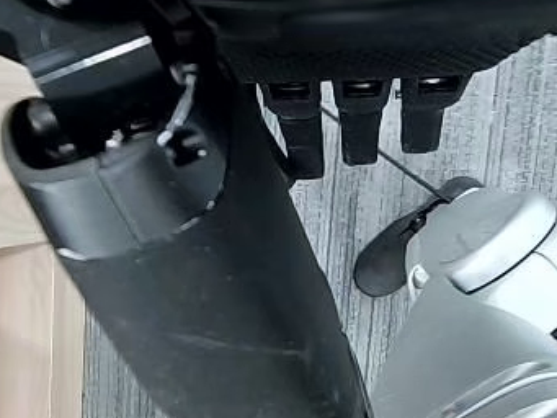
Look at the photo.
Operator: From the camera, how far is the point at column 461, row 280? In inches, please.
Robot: 10.7in
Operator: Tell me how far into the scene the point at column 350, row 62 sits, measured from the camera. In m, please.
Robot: 0.069m
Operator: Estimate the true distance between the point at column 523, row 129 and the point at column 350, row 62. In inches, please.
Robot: 20.6in
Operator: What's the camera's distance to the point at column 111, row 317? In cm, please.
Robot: 7.6cm
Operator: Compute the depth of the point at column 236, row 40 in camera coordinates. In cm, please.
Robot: 6.3cm
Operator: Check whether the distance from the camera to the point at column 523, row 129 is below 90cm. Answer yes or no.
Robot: yes
